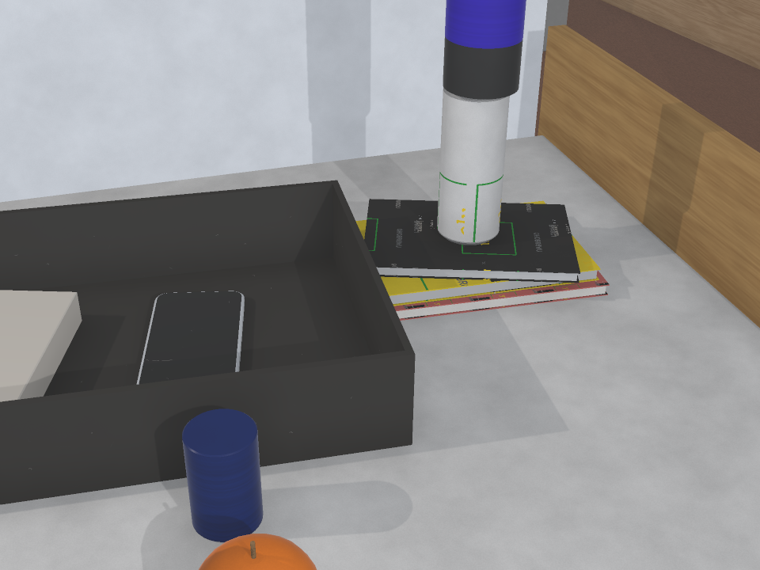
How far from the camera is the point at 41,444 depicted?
625mm

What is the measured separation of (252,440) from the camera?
0.592 metres

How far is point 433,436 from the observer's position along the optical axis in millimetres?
701

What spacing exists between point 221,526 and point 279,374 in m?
0.097

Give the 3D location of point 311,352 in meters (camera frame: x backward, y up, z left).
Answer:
(-0.779, -0.051, 0.052)

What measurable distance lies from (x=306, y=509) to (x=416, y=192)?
17.75 inches

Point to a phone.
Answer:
(193, 336)

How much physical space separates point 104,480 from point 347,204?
0.987 feet

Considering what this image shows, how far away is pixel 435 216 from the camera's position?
90.9 cm

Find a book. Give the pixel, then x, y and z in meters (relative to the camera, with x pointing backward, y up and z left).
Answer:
(506, 256), at (-0.849, 0.023, -0.104)

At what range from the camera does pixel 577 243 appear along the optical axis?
2.918ft

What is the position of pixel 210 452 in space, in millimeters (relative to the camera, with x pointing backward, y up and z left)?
(-583, -95, 96)

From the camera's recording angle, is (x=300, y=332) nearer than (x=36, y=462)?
No

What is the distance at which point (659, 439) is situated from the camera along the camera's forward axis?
701 mm

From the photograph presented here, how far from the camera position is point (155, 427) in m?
0.638

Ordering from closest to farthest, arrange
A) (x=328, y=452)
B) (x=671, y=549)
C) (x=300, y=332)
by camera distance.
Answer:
(x=671, y=549) → (x=328, y=452) → (x=300, y=332)

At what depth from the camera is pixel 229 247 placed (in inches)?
34.39

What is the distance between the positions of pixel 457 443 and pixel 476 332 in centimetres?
13.7

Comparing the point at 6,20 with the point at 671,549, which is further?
the point at 6,20
